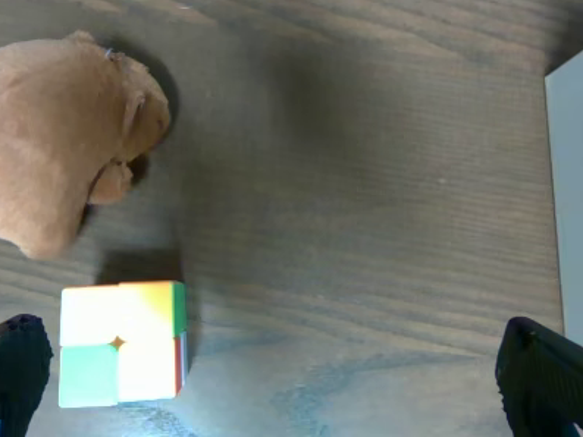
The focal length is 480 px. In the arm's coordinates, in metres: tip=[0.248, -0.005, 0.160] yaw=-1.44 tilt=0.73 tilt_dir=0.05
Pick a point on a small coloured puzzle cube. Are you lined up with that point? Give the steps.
Small coloured puzzle cube: pixel (124, 336)
Spot straight below the gripper: (239, 319)
Offset right in the image ≈ -0.051 m
Offset up in the image ≈ -0.006 m
Image right, in the arm's axes = (cos(yaw), sin(yaw)) = (cos(-1.44), sin(-1.44)) = (0.130, -0.991)
Image up, in the arm's axes = (-sin(yaw), cos(yaw)) = (0.991, 0.130)
Move = offset right × image right + offset up × image up = -0.051 × (0.130, -0.991) + (-0.006) × (0.991, 0.130) = (-0.013, 0.050) m
Goal = tip + move = (0.248, -0.005) + (-0.013, 0.050) = (0.235, 0.045) m
Distance to move = √((-0.013)² + 0.050²) = 0.052 m
Lined up (within 0.02 m)? 0.052 ≥ 0.02, so no
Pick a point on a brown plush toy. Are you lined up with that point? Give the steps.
Brown plush toy: pixel (30, 134)
Spot straight below the gripper: (239, 319)
Offset right in the image ≈ -0.090 m
Offset up in the image ≈ 0.073 m
Image right, in the arm's axes = (cos(yaw), sin(yaw)) = (cos(-1.44), sin(-1.44)) = (0.130, -0.991)
Image up, in the arm's axes = (-sin(yaw), cos(yaw)) = (0.991, 0.130)
Move = offset right × image right + offset up × image up = -0.090 × (0.130, -0.991) + 0.073 × (0.991, 0.130) = (0.061, 0.099) m
Goal = tip + move = (0.248, -0.005) + (0.061, 0.099) = (0.309, 0.094) m
Distance to move = √(0.061² + 0.099²) = 0.116 m
Lined up (within 0.02 m)? 0.116 ≥ 0.02, so no
